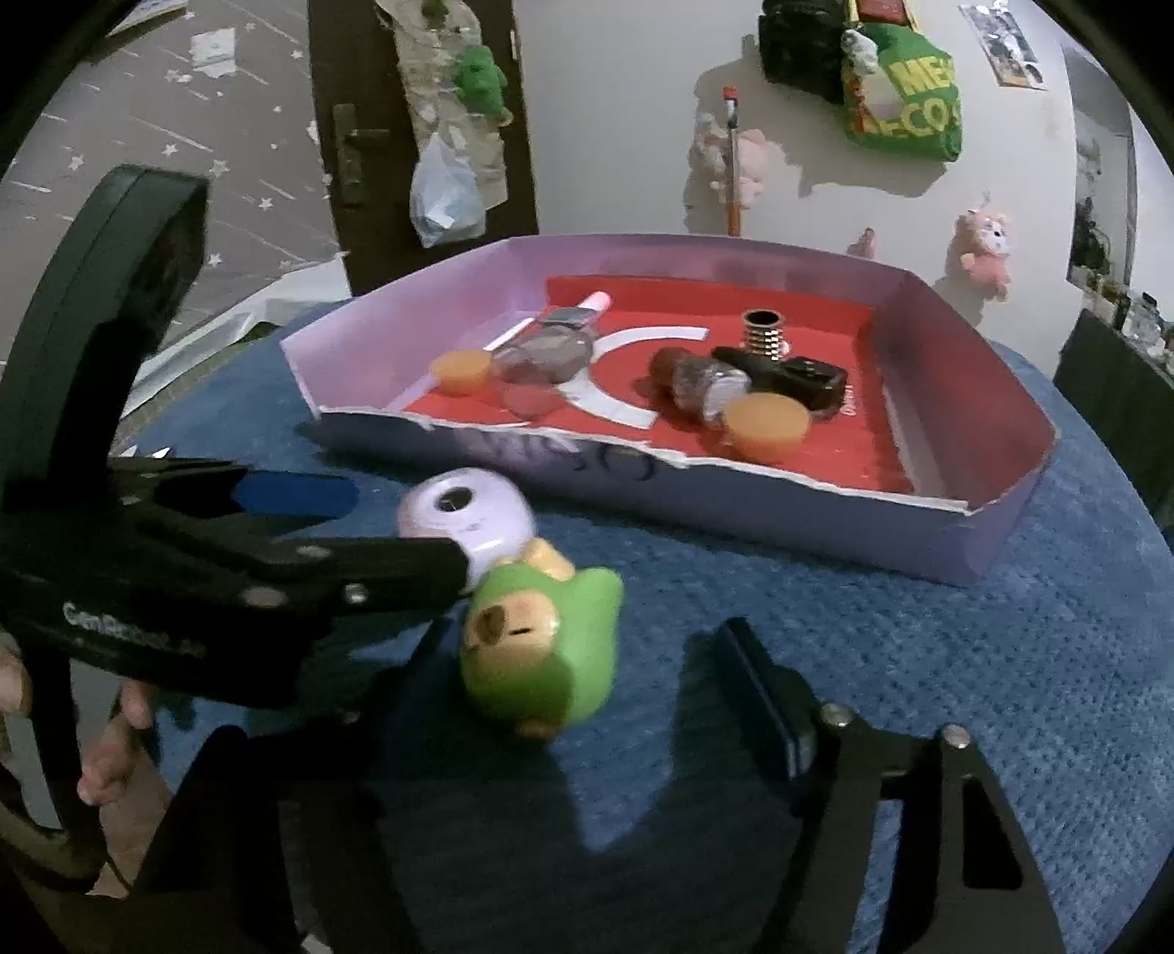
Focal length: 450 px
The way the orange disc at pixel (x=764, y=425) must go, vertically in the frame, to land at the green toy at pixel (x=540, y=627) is down.
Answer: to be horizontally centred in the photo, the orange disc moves left.
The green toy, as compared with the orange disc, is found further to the left in the image.
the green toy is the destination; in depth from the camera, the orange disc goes closer
